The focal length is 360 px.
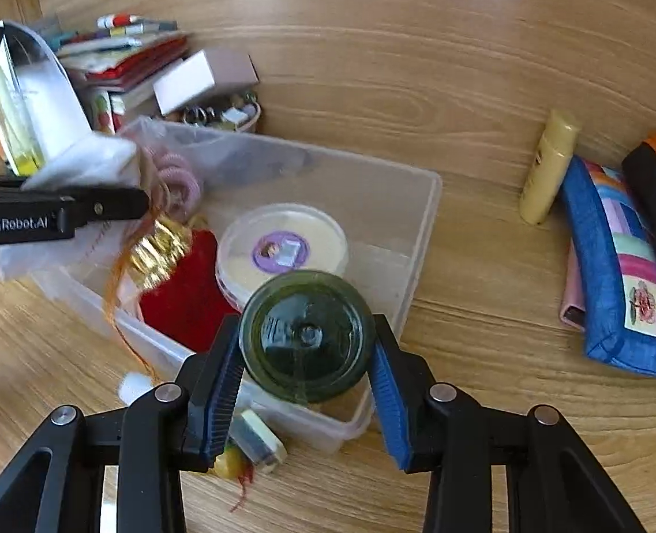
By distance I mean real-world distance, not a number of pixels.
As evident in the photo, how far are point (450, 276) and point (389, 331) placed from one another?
0.160 meters

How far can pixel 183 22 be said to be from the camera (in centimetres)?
28.6

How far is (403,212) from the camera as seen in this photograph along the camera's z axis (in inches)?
9.24

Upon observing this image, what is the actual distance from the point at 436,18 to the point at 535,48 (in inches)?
3.44

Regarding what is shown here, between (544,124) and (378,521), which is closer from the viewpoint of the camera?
(378,521)

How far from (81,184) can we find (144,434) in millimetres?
140

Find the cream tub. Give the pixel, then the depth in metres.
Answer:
[281,248], 0.178 metres

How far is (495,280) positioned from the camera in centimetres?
24.9

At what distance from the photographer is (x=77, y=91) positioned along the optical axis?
0.251 meters

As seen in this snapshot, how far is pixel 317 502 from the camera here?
0.508ft

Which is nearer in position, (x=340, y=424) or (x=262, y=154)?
(x=340, y=424)

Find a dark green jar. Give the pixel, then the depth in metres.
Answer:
(307, 336), 0.108 metres

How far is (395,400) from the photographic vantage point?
83mm

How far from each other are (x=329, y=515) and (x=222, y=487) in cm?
5.7

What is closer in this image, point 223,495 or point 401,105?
point 223,495

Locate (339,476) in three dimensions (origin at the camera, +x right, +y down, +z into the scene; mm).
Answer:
(8, 110, 164)

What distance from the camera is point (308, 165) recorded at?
23.6 cm

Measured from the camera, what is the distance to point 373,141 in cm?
33.3

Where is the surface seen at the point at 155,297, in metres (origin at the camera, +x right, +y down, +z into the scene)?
(-0.090, 0.017, 0.171)
